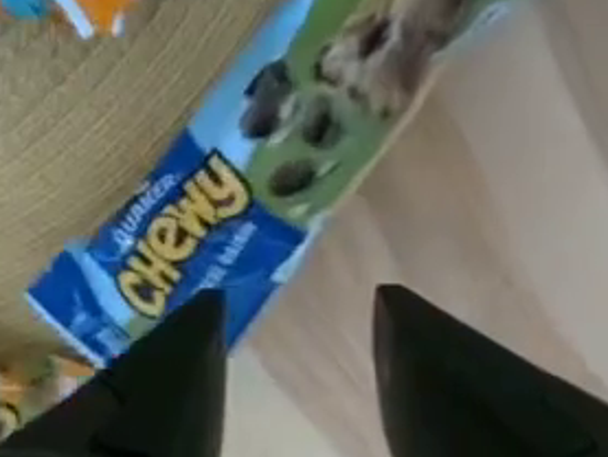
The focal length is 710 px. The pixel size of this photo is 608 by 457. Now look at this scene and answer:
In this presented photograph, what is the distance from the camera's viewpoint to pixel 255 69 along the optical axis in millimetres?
128

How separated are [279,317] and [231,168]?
0.05 meters

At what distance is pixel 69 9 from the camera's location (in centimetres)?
11.4

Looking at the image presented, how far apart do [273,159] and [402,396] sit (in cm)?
4.9

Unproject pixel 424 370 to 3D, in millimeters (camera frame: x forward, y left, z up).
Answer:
(85, -14, -16)

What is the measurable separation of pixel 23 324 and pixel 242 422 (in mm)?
58

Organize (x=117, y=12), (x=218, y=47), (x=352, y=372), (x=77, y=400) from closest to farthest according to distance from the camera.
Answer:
(x=77, y=400), (x=117, y=12), (x=218, y=47), (x=352, y=372)

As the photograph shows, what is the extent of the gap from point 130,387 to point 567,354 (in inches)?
5.22

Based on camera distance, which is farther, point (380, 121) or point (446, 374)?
point (380, 121)

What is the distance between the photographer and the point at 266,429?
0.583 ft

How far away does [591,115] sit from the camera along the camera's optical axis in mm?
158

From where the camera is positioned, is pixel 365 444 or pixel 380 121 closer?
pixel 380 121

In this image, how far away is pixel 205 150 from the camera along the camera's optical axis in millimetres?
128

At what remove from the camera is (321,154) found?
124 millimetres

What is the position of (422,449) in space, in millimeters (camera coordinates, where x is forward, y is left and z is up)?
(87, -14, -26)

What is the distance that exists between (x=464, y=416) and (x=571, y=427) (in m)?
0.01

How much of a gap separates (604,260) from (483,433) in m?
0.11

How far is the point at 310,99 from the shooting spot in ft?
0.40

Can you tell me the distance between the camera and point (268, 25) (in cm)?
13.4

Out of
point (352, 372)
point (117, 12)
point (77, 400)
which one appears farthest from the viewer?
point (352, 372)

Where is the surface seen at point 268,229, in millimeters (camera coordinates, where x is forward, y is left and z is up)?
(128, 7, 0)

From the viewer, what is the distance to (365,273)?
0.17 meters
